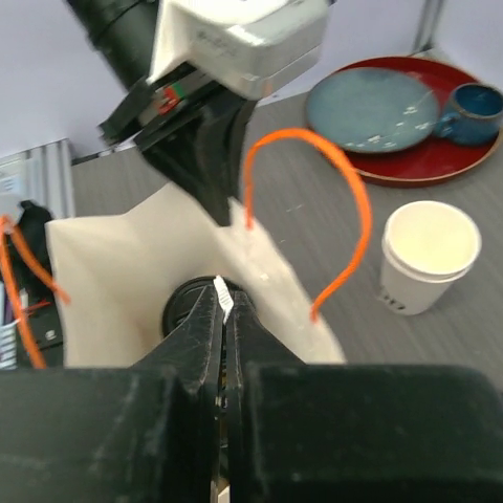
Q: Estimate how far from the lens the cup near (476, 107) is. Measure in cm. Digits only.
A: 61
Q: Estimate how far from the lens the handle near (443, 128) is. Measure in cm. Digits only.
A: 61
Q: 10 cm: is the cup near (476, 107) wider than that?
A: nope
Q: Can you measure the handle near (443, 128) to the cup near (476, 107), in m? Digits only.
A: 0.06
